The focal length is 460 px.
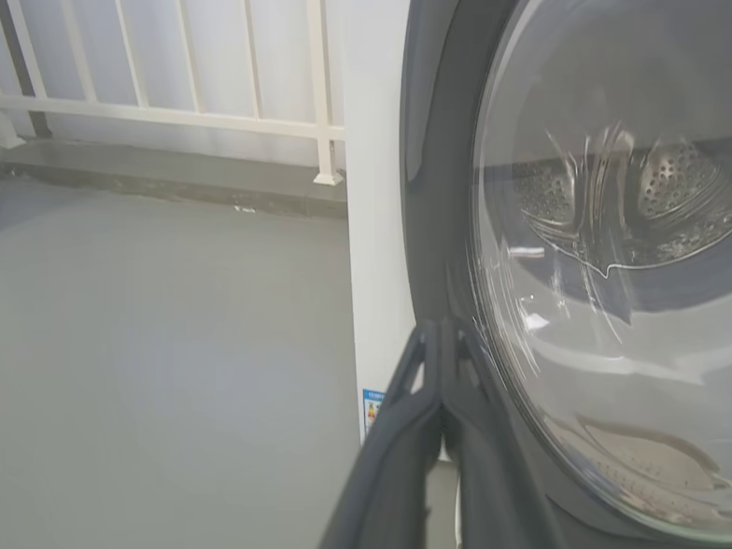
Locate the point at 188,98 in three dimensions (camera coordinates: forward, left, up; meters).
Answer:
(1.169, 0.422, 0.424)

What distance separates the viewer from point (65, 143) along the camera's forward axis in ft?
4.525

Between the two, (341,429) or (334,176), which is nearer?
(341,429)

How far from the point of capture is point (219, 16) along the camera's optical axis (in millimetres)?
1035

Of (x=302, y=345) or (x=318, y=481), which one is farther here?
(x=302, y=345)

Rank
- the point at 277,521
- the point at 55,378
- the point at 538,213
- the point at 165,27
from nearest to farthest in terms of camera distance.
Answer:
the point at 538,213
the point at 277,521
the point at 55,378
the point at 165,27

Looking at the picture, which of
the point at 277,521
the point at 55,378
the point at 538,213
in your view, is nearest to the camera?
the point at 538,213

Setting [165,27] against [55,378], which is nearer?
[55,378]

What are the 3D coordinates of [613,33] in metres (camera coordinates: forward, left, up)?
(0.339, -0.202, 0.200)

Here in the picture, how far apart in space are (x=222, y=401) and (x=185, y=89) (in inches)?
30.65

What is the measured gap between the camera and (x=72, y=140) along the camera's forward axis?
54.26 inches

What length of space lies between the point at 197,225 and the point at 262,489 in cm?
73.4

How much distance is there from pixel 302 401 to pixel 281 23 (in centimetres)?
78.1

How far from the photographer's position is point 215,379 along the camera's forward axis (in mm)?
794

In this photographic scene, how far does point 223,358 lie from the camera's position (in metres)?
0.832

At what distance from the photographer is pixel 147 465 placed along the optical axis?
0.666 meters

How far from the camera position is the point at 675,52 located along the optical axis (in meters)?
0.333

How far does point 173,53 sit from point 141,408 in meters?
0.801

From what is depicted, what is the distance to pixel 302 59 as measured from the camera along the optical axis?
1.031m

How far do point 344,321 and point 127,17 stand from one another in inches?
33.89

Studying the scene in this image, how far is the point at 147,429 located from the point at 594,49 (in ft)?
2.422

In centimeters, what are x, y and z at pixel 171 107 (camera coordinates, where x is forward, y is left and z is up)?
(119.7, 47.1, 40.9)

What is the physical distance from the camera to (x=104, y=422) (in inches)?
28.68
